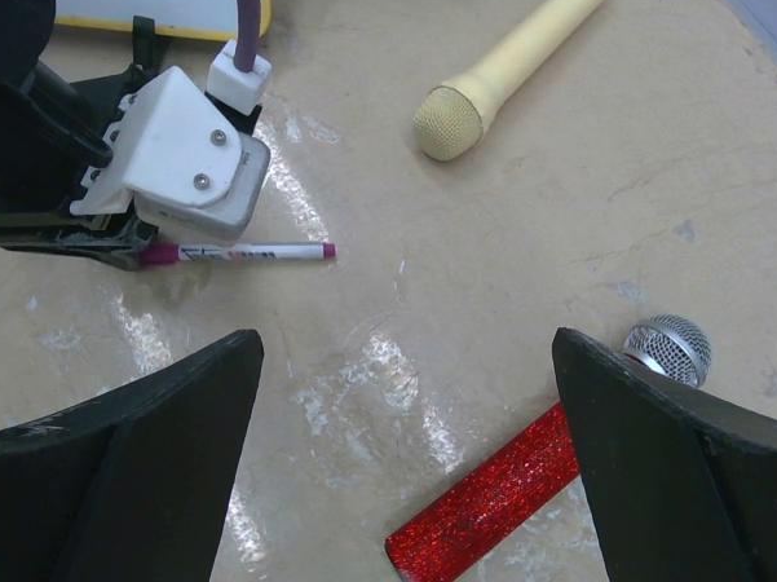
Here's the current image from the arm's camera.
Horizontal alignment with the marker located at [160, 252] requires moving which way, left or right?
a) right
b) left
b

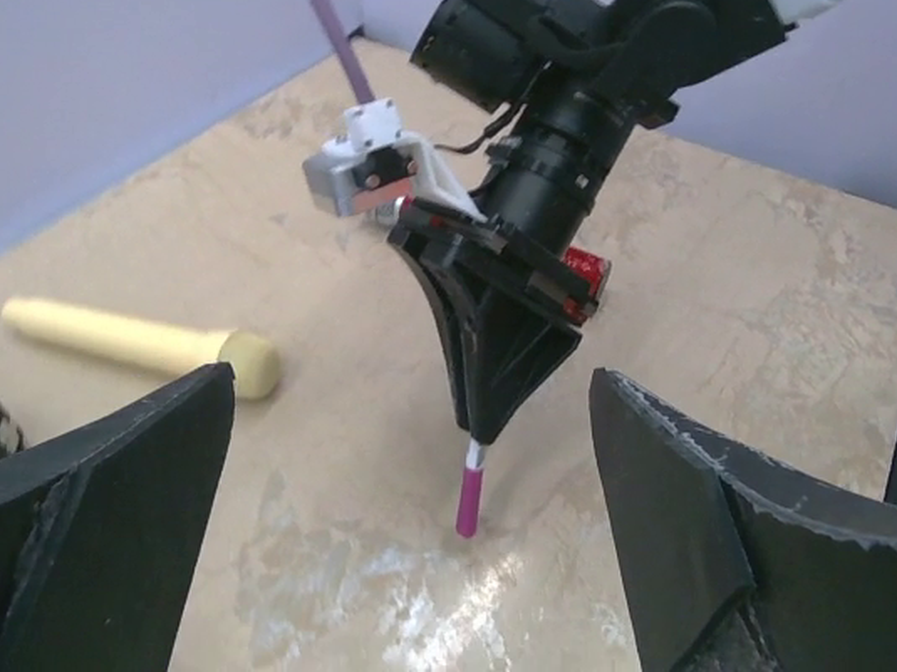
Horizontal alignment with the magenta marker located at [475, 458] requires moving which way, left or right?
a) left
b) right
b

